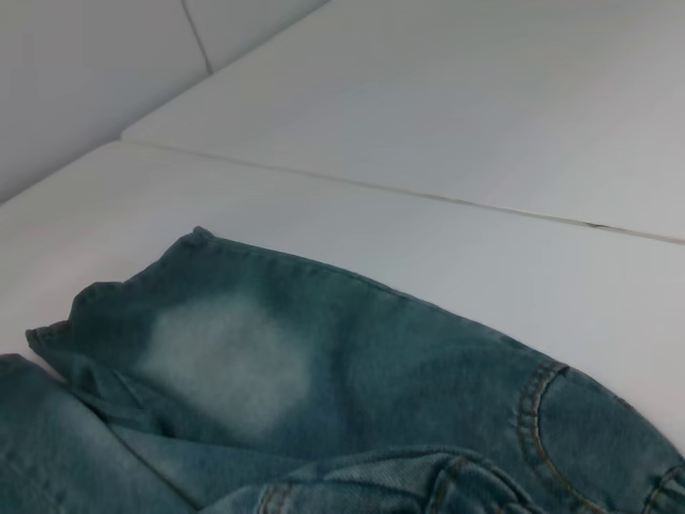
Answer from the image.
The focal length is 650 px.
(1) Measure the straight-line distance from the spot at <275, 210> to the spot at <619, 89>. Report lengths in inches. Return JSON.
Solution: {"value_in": 13.4}
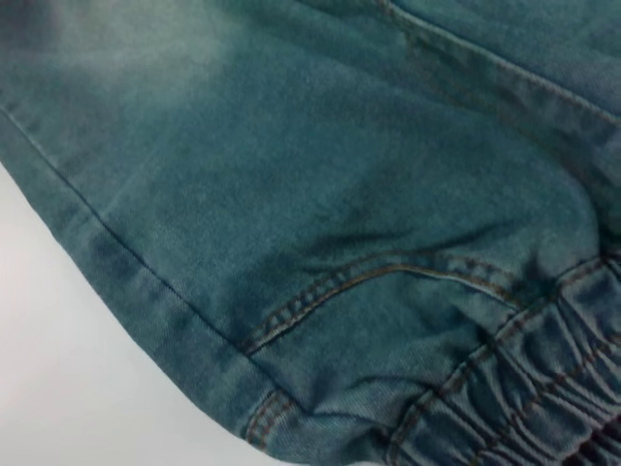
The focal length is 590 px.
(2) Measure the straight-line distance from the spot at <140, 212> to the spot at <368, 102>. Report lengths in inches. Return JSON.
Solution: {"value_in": 4.8}
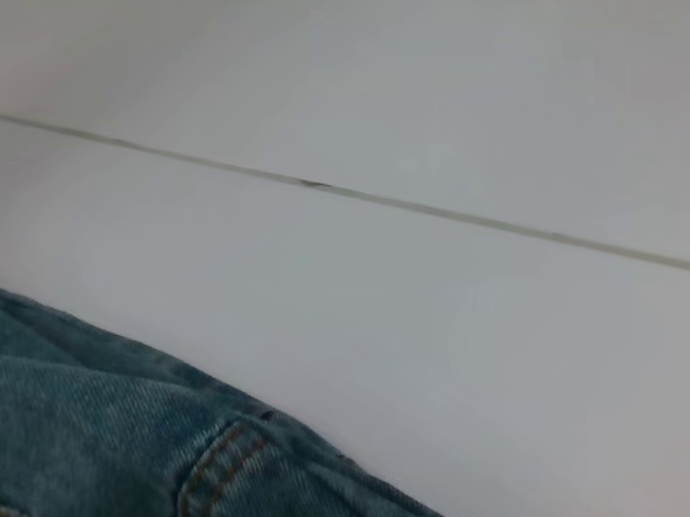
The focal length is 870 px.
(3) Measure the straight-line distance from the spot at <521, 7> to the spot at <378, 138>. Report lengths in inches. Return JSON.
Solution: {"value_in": 6.1}
